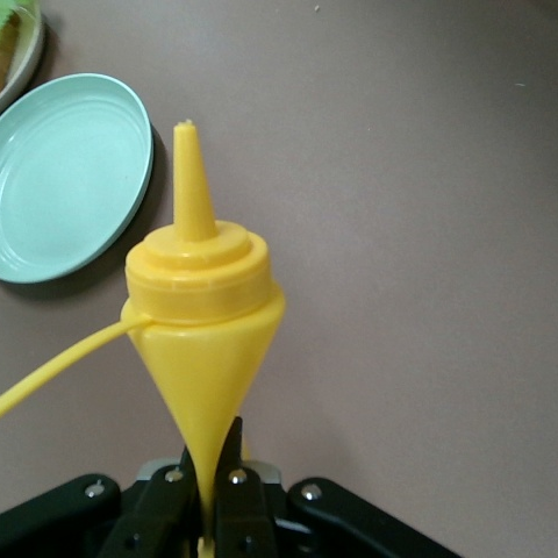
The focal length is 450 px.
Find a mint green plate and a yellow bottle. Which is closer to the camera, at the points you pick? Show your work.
Mint green plate: pixel (58, 173), depth ≈ 40.6 cm
Yellow bottle: pixel (198, 273), depth ≈ 10.5 cm
Comparison: 10.5 < 40.6
Answer: yellow bottle
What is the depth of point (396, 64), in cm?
33.7
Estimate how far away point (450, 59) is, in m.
0.325
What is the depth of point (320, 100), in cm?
34.9
